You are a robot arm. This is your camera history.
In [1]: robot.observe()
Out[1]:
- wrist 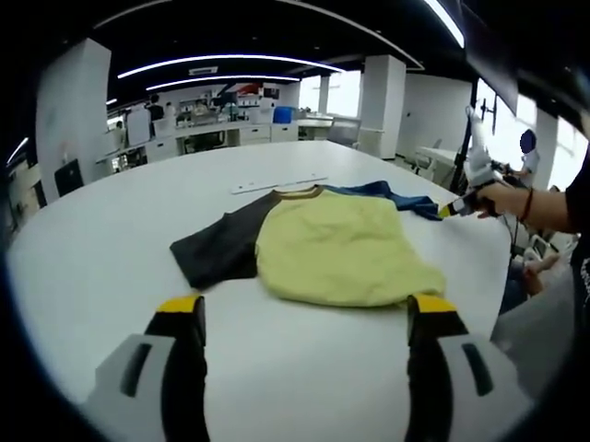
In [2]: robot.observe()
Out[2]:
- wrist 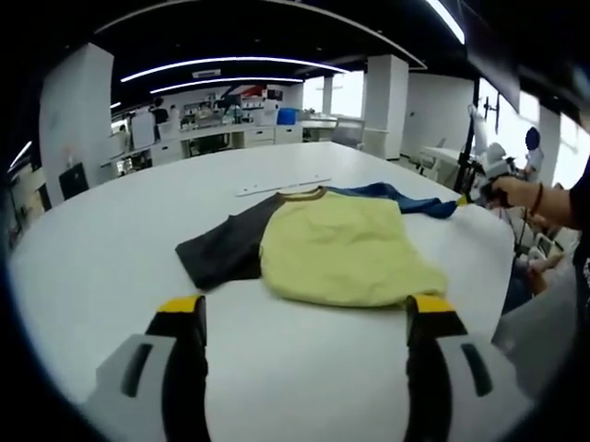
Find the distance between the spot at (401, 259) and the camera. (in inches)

11.5 in.

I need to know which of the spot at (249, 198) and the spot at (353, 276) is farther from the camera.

The spot at (249, 198).

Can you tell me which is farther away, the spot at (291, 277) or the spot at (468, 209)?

The spot at (468, 209).

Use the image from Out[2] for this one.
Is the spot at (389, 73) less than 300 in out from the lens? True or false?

True.

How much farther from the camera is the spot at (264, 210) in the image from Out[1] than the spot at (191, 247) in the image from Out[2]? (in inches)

4.4 in.

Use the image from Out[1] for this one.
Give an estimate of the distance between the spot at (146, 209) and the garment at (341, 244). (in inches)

18.7 in.

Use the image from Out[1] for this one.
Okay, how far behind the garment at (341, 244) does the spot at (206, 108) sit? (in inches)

156.8 in.

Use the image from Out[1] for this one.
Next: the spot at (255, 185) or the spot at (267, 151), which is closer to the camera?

The spot at (255, 185).

